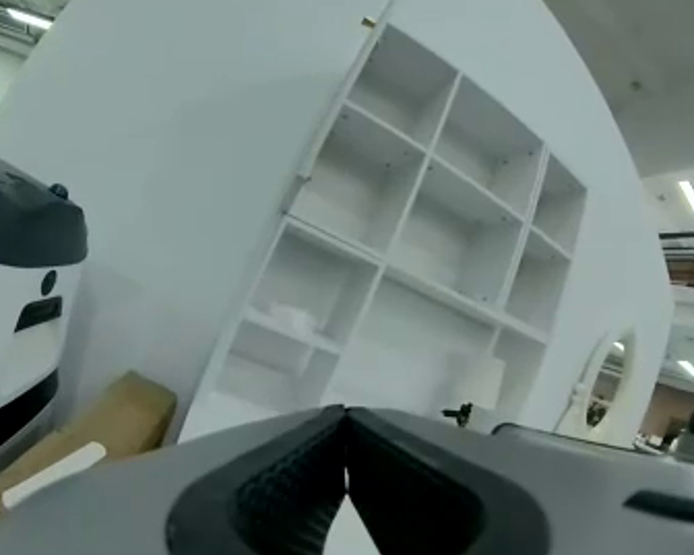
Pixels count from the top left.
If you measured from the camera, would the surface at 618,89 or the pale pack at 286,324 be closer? the pale pack at 286,324
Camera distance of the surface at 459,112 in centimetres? approximately 97.2 cm
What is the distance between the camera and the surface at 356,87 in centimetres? approximately 94.9 cm
